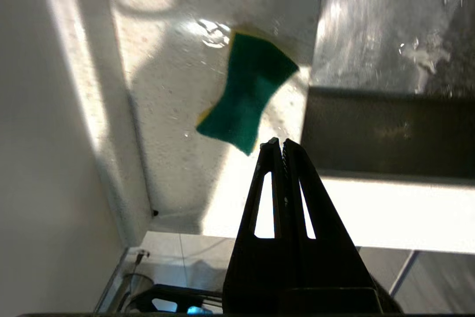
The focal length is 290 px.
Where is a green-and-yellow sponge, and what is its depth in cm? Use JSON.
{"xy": [246, 101], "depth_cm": 23.1}
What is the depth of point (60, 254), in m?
0.209
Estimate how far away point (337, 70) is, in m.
0.423
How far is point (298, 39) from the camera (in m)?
0.218
